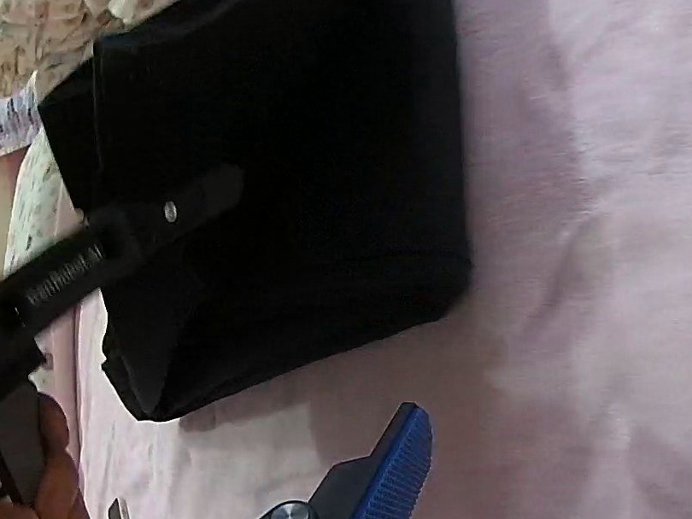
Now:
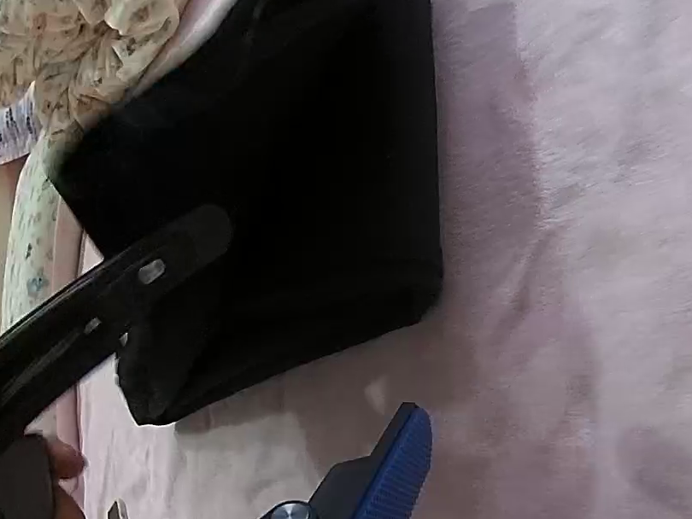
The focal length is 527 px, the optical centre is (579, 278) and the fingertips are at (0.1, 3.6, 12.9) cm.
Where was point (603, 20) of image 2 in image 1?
[636, 9]
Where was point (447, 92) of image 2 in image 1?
[471, 80]
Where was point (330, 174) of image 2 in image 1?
[349, 159]
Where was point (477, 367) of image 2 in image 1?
[507, 364]
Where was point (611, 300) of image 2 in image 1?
[650, 295]
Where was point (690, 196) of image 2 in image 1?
out of view
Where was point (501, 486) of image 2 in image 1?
[532, 489]
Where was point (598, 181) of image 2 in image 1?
[635, 173]
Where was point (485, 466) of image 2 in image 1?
[515, 468]
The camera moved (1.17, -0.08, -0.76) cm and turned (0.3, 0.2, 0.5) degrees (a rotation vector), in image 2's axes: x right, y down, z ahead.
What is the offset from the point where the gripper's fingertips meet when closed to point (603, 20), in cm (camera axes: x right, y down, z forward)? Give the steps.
Match in image 1: (636, 9)
Lens distortion: too large to triangulate
Depth by eye: about 19.3 cm
Right of the camera: about 1.0 cm
Down from the camera: about -10.3 cm
From the fingertips = (right, down, depth) - fingertips = (1.0, -10.3, 19.3) - (0.1, 3.6, 12.9) = (0.9, -13.9, 6.4) cm
Is that point where the fingertips would close? no
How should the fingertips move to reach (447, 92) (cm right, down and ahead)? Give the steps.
Match in image 1: (471, 80)
Lens distortion: too large to triangulate
Depth by eye: about 22.3 cm
Right of the camera: about -6.0 cm
Down from the camera: about -8.4 cm
From the fingertips = (right, down, depth) - fingertips = (-6.0, -8.4, 22.3) - (0.1, 3.6, 12.9) = (-6.1, -12.0, 9.4) cm
Is that point where the fingertips would close? no
